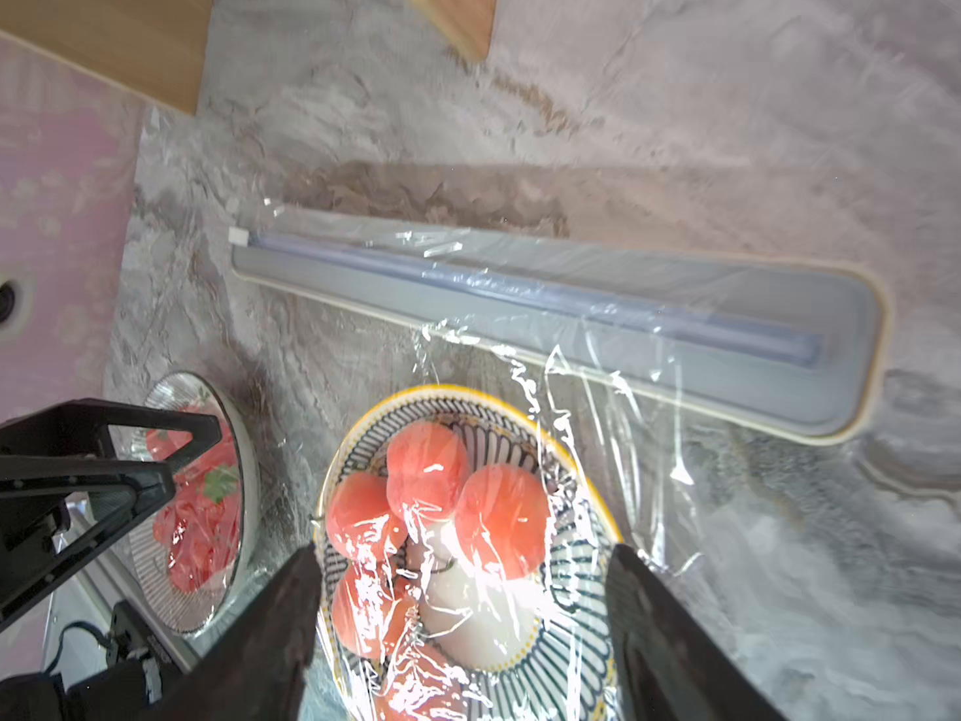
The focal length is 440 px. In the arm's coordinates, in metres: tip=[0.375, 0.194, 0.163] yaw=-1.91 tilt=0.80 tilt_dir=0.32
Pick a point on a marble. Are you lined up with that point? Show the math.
Marble: at (824, 98)
Where the gripper would land if lowered vertically: (621, 467)
Gap right in the picture ≈ 0.092 m
Gap up in the picture ≈ 0.152 m
Picture right, in the arm's axes = (cos(yaw), sin(yaw)) = (cos(-1.91), sin(-1.91)) = (-0.333, -0.943)
Picture up, in the arm's axes = (-sin(yaw), cos(yaw)) = (0.943, -0.333)
Move = gap right × picture right + gap up × picture up = 0.092 × (-0.333, -0.943) + 0.152 × (0.943, -0.333) = (0.113, -0.137) m
New position = tip + move = (0.375, 0.194) + (0.113, -0.137) = (0.488, 0.057) m
Length of the move = √(0.113² + (-0.137)²) = 0.178 m
Lined up (within 0.02 m)? 0.178 ≥ 0.02, so no
